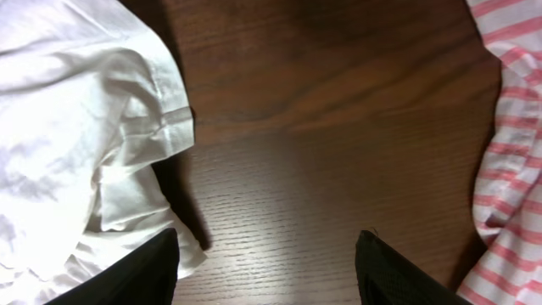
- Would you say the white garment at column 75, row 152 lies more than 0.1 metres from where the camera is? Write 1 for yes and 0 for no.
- 1
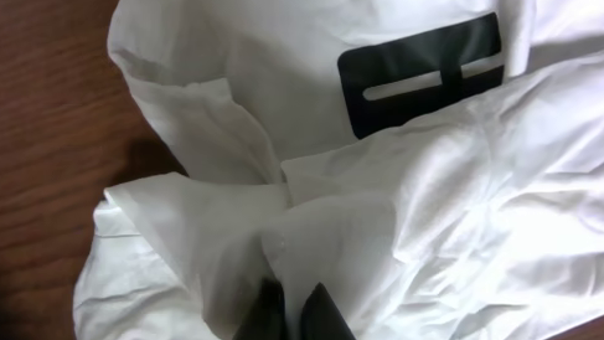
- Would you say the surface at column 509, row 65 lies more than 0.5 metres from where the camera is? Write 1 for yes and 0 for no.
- 0
